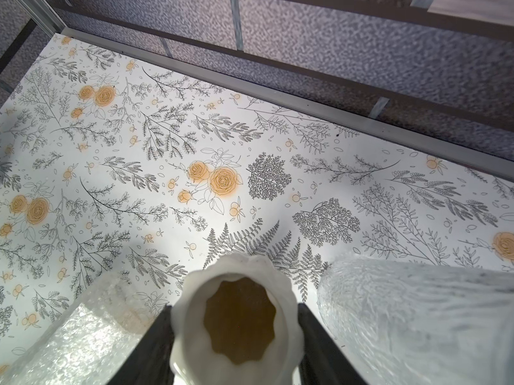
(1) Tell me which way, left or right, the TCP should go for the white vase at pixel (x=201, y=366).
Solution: Left
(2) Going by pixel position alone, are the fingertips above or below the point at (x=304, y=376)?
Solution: Above
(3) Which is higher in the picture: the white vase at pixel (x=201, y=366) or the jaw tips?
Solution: The jaw tips
